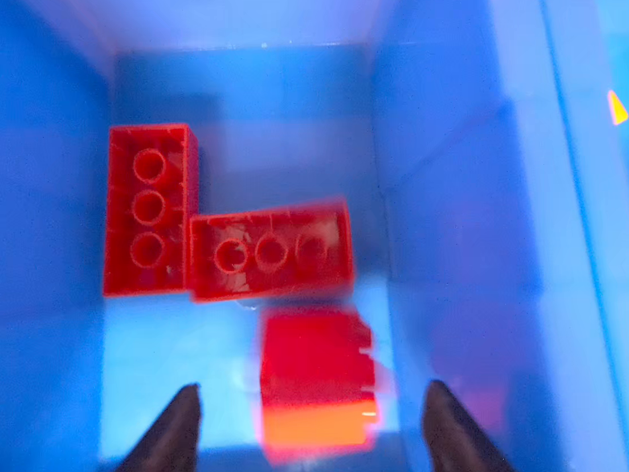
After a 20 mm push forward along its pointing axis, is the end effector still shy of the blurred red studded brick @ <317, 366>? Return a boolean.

true

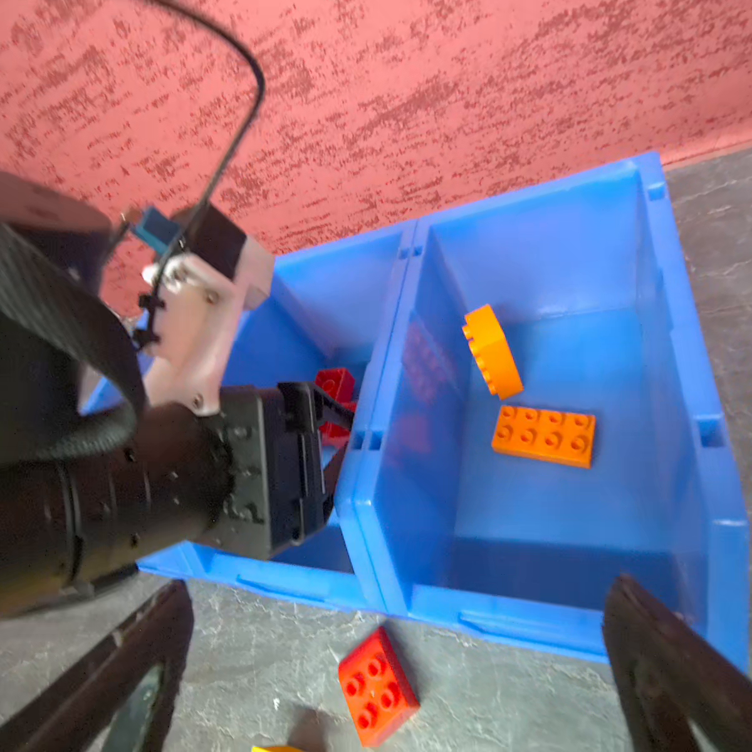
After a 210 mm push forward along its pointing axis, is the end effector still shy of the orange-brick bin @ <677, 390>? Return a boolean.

false

